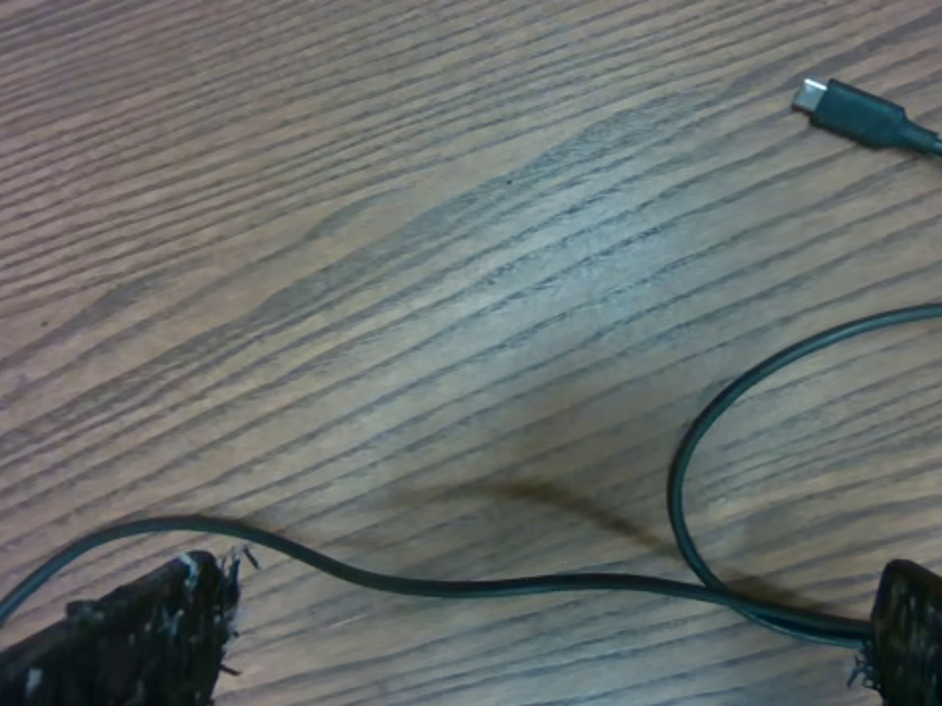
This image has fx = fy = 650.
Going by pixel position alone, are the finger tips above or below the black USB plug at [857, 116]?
below

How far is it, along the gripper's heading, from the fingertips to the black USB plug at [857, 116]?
125 millimeters

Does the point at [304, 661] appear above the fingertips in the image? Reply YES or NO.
NO

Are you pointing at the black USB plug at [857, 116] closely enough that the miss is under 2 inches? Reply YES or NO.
NO

